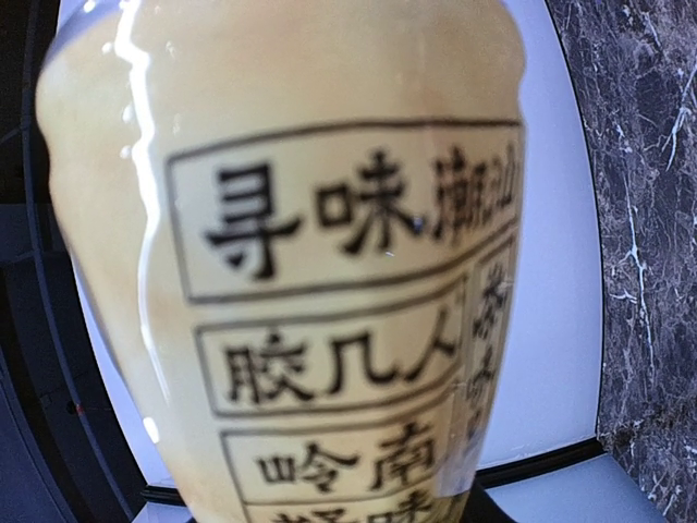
What's the depth of the point at (611,135) in this frame?
15.5 inches.
Need to know how much deeper the point at (60,291) is than the point at (637,97).
50.2 inches.
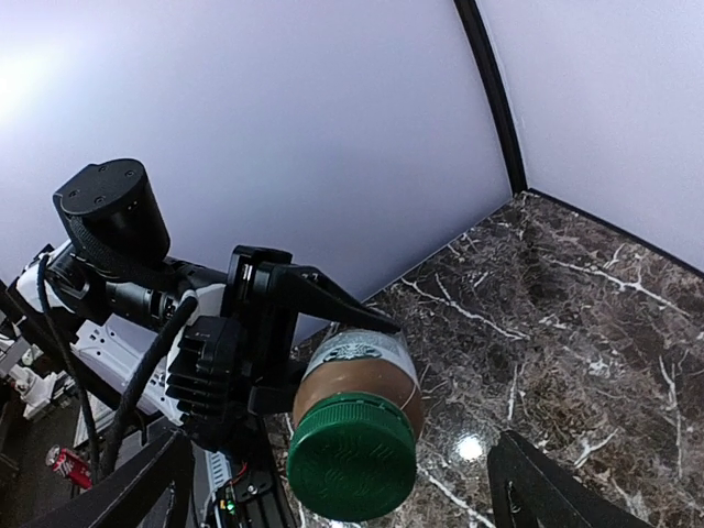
What's the depth of the point at (475,204) in this frame?
31.5 inches.
Need to know how much deeper the point at (43,400) is than the point at (558,58).
17.0 inches.
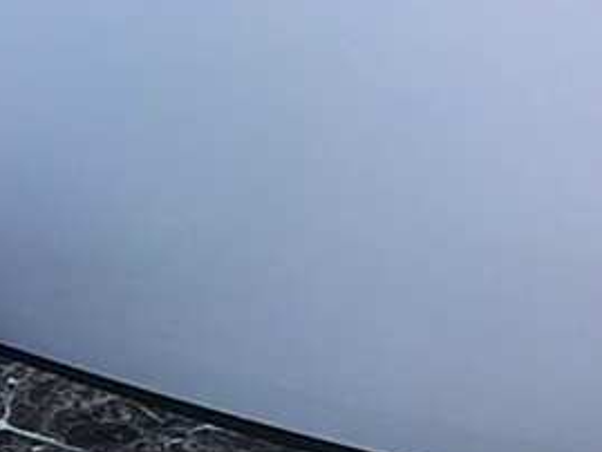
What's the depth of the point at (155,377) in this frame?
28.7 inches.
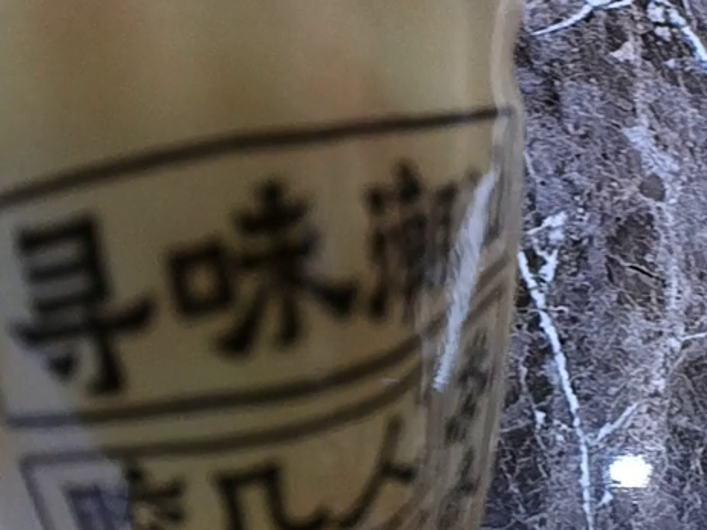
What's the depth of the point at (584,295) in this frame?
11.9 inches.
